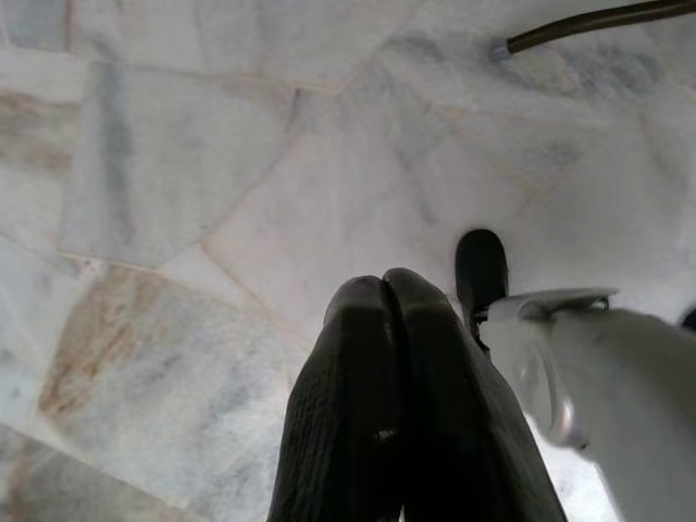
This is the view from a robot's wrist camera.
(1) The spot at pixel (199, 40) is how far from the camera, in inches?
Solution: about 28 inches
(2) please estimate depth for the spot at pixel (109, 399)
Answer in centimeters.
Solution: about 71 centimeters
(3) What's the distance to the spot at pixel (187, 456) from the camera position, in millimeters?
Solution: about 689 millimeters
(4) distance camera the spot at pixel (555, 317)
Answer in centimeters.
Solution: about 29 centimeters
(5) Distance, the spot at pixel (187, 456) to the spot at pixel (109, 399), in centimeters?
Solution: about 16 centimeters
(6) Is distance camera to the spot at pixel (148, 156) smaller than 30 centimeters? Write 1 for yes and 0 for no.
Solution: 0
